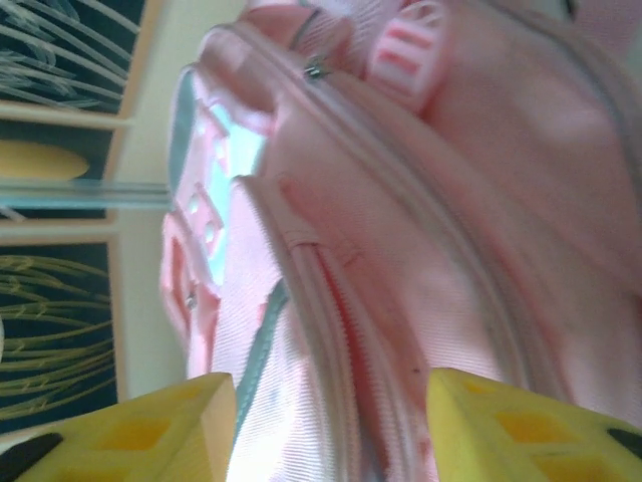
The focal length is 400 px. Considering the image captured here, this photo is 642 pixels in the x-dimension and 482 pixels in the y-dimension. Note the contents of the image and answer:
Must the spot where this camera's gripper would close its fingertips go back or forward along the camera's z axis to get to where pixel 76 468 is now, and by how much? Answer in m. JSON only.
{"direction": "back", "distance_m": 0.035}

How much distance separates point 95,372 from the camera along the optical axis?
70.5 centimetres

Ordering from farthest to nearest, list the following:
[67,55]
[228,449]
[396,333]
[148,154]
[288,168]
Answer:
[148,154]
[67,55]
[288,168]
[396,333]
[228,449]

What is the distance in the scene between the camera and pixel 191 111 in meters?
0.278

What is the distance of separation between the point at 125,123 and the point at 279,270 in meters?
0.519

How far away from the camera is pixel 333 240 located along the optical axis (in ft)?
0.489

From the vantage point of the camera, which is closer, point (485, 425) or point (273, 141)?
point (485, 425)

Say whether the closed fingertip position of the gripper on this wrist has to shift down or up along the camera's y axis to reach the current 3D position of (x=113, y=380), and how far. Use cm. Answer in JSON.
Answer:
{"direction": "down", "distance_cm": 21.1}

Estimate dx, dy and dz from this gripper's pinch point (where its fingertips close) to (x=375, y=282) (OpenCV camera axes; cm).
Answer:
(1.7, -2.2, 4.3)

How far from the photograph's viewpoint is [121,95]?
0.484 meters

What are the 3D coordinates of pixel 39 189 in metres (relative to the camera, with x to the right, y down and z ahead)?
(-0.498, -0.099, 0.695)

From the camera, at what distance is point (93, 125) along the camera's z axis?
542 mm

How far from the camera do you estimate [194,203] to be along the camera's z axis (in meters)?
0.277

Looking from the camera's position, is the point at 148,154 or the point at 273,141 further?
the point at 148,154

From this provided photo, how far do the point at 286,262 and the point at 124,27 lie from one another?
371 millimetres

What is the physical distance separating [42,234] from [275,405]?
757 mm

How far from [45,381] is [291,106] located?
72.5 cm

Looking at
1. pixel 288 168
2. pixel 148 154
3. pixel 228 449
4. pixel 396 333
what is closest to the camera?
pixel 228 449

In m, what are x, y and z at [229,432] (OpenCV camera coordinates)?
(-0.021, 0.042, 0.089)

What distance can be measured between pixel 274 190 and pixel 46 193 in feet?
2.360

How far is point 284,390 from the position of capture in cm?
12.4

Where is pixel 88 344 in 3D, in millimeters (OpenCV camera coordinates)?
(-418, 179, 708)

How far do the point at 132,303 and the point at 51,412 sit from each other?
21.5cm

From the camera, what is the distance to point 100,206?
755 millimetres

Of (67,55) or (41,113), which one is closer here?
(67,55)

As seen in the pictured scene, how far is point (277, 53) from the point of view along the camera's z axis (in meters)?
0.206

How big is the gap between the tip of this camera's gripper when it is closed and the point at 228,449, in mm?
26
